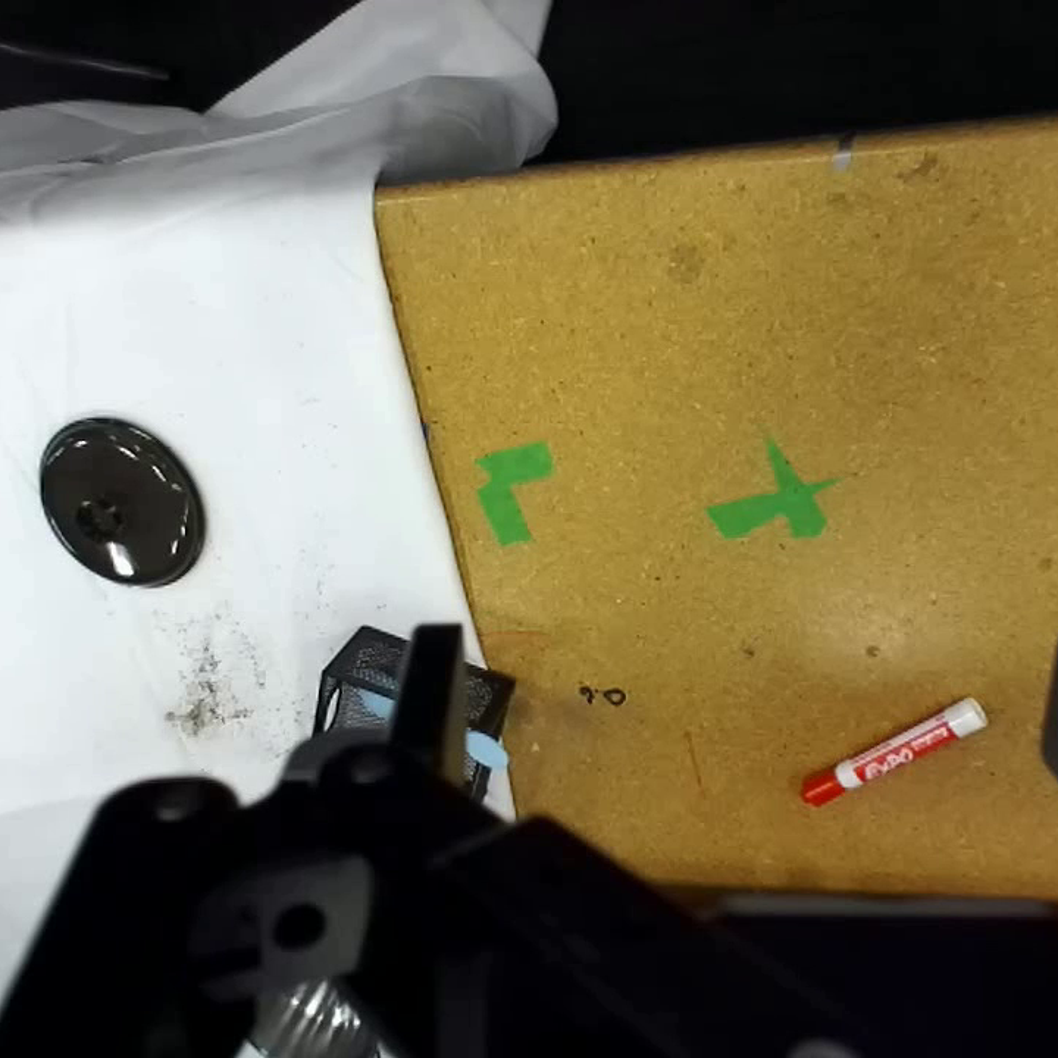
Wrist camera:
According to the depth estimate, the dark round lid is 72.1 cm from the camera.
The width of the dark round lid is 12.2 cm.
